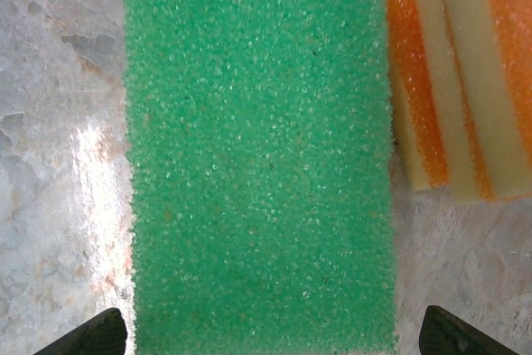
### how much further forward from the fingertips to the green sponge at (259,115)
1.6 cm

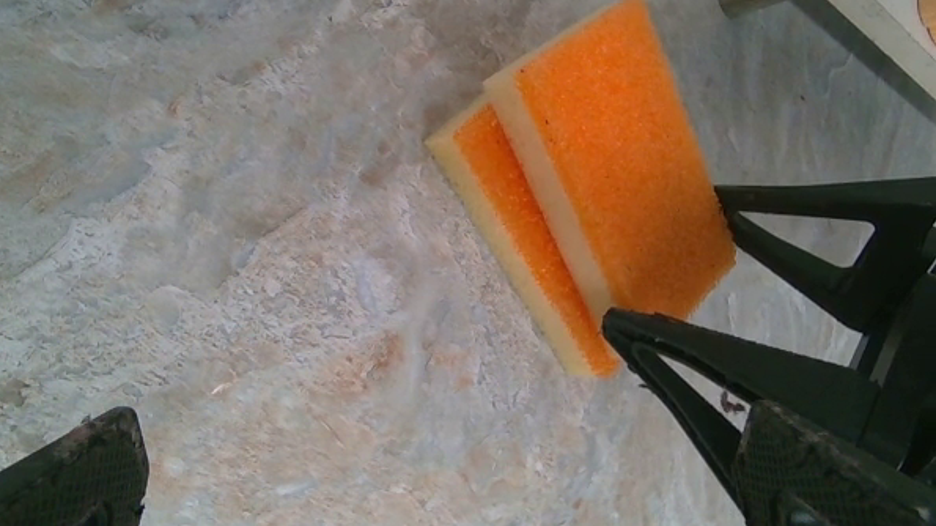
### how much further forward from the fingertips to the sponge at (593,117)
13.1 cm

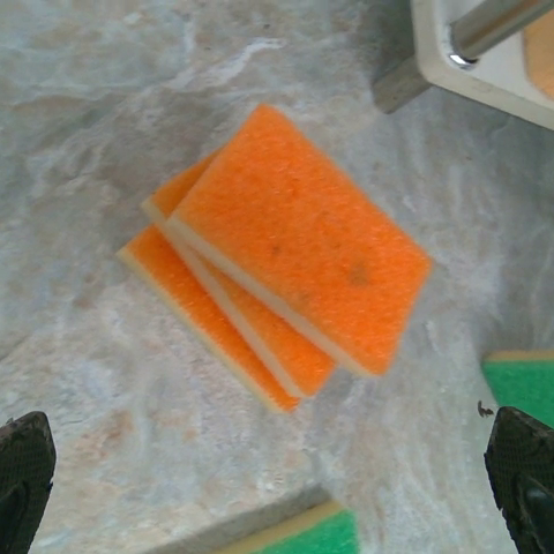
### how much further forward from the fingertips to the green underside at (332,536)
7.2 cm

